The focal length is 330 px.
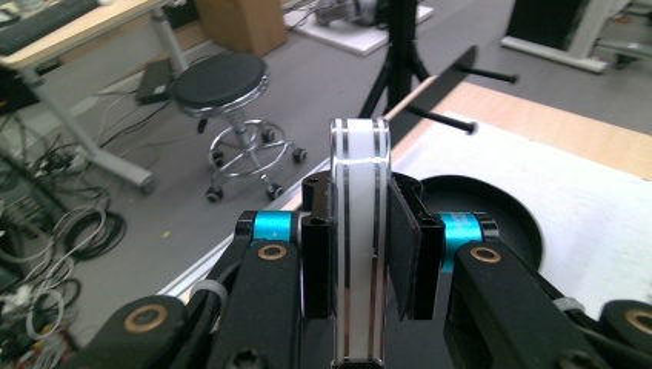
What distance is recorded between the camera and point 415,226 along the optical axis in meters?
0.073

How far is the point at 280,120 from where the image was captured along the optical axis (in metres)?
1.610

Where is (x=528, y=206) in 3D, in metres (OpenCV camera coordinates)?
(0.233, 0.026, 0.384)

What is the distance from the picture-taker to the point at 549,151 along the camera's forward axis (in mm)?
437

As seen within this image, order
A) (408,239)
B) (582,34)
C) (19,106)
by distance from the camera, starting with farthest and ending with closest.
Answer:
(19,106)
(582,34)
(408,239)

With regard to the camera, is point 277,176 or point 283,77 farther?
point 283,77

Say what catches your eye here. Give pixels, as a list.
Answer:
- tray (498, 223)

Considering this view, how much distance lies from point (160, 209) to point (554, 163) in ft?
4.246

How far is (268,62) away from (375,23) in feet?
2.354

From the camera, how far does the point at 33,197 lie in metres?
1.240

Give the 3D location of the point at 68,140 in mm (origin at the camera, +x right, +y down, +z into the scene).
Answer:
(-1289, -220, 1654)

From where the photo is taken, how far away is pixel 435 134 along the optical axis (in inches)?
19.07

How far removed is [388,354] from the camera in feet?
0.970

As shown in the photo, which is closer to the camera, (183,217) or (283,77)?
(183,217)

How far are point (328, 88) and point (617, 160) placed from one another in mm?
1455

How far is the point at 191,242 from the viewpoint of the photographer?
1.183 metres

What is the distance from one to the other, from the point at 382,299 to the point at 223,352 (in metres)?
0.054

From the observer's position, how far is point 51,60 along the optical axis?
4.362 feet
